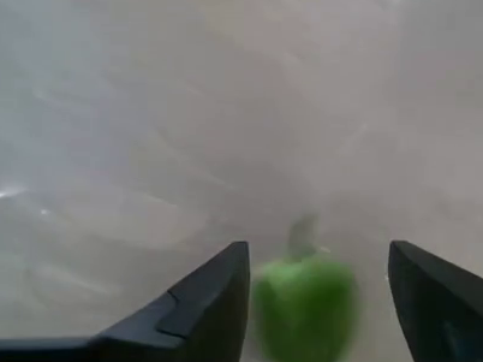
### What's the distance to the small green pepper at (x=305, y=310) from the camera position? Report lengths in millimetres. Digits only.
135

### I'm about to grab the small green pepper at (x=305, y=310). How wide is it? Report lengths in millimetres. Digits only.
38

